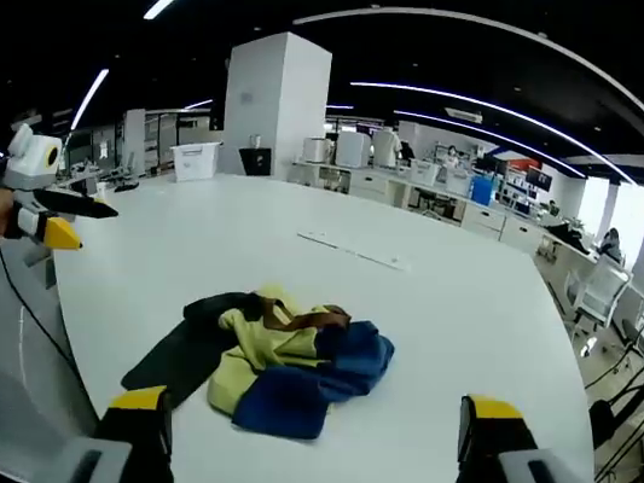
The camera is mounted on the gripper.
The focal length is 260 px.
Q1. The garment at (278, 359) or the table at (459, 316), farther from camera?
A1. the table

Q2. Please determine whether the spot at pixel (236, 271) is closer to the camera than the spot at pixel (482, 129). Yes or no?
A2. yes

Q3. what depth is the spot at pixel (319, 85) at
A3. 2.980m

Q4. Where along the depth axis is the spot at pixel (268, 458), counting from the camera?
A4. 0.157m

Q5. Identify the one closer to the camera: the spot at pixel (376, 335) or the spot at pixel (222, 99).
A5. the spot at pixel (376, 335)

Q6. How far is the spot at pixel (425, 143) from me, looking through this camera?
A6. 5.804m

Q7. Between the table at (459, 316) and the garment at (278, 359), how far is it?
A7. 0.328m

